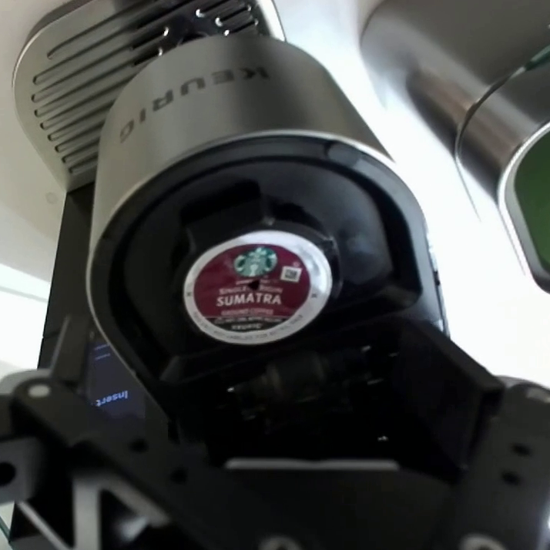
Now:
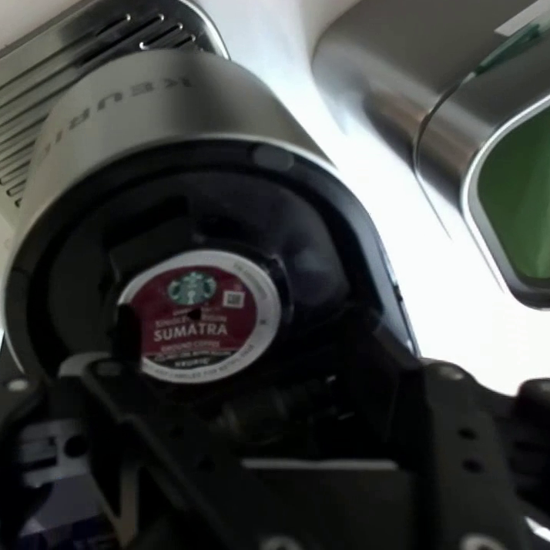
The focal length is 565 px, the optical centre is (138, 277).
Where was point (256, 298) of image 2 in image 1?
[310, 274]
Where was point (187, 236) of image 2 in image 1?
[258, 219]
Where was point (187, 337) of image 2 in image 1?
[245, 304]
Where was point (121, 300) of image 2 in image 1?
[192, 270]
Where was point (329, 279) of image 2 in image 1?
[376, 261]
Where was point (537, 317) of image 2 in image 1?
out of view
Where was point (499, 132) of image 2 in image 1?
[543, 129]
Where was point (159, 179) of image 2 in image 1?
[238, 166]
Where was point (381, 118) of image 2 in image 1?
[425, 99]
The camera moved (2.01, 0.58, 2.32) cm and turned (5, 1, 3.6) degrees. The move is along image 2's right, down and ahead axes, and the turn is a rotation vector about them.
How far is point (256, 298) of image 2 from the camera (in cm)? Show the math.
In image 1: (310, 274)
Lens distortion: small
Without the rotation = (310, 274) rotated by (-5, -1, -3.6) degrees = (301, 313)
Shift in x = 301 - 256 = 45 px
Pixels from centre = 301 - 138 = 163 px
Depth = (focal length × move right - pixels from centre × move ahead) / shift = (565 × 2.01 - 163 × 2.32) / 45 = (1135.65 - 378.16) / 45 = 757.49 / 45 = 16.8 cm
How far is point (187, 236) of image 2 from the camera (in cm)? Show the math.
In image 1: (258, 219)
Lens distortion: small
Without the rotation = (258, 219) rotated by (-5, -1, -3.6) degrees = (245, 262)
Shift in x = 245 - 187 = 58 px
Pixels from centre = 245 - 138 = 107 px
Depth = (focal length × move right - pixels from centre × move ahead) / shift = (565 × 2.01 - 107 × 2.32) / 58 = (1135.65 - 248.24) / 58 = 887.41 / 58 = 15.3 cm
